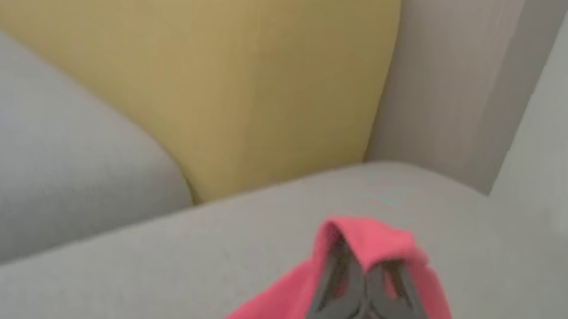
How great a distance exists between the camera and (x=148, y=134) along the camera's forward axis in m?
0.711

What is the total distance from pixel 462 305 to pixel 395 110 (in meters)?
0.473

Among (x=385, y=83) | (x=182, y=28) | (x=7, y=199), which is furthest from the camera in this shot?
(x=385, y=83)

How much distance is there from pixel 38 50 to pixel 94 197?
0.575m

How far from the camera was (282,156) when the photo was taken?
0.637 meters

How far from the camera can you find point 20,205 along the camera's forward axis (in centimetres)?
47.9

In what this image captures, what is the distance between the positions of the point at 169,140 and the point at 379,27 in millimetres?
354

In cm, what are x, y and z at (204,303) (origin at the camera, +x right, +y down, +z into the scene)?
(-5.6, 10.2, 31.2)

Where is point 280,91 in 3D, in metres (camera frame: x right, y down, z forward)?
(-0.002, -0.087, 0.587)

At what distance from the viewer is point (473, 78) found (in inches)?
26.15

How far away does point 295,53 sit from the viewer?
1.890 ft

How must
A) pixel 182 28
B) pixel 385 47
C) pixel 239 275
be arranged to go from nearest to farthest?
pixel 239 275
pixel 182 28
pixel 385 47

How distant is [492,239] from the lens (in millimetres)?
477

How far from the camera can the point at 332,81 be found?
63.6cm

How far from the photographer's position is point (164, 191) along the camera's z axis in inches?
23.91

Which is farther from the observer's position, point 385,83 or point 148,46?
point 385,83

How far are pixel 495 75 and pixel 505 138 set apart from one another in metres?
0.223

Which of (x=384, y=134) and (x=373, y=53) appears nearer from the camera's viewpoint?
(x=373, y=53)

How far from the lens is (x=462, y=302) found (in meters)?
0.351

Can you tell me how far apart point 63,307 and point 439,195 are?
46.6cm

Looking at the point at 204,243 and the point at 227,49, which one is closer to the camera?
the point at 204,243

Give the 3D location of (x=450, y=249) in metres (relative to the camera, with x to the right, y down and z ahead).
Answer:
(0.176, 0.095, 0.434)

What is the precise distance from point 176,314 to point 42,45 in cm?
82.0
